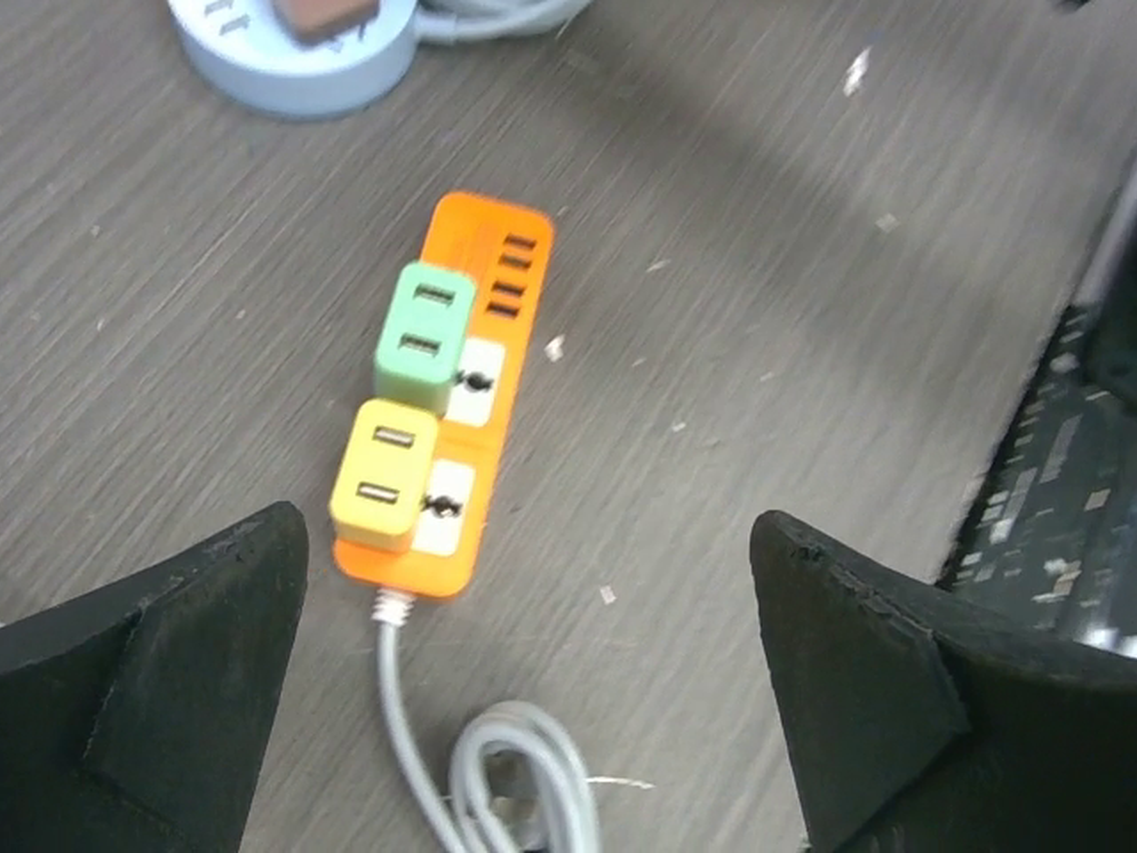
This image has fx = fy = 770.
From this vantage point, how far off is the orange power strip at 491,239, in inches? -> The camera is 12.1 inches from the orange power strip at 491,239.
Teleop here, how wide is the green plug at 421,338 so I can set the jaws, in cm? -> About 2.5 centimetres across.
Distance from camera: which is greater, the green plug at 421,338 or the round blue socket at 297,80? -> My answer is the round blue socket.
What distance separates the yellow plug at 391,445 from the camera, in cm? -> It's 23.4 centimetres away.
